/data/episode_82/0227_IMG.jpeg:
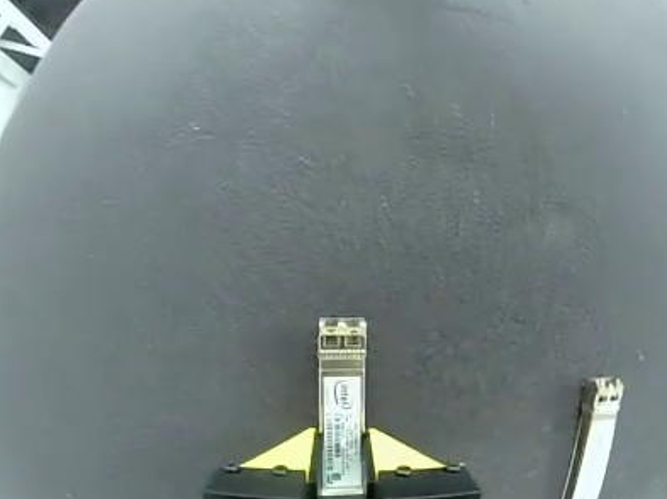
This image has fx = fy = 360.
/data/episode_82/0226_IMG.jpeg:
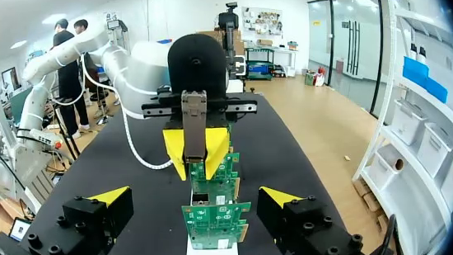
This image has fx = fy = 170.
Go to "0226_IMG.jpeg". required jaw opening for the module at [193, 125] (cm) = 1.3
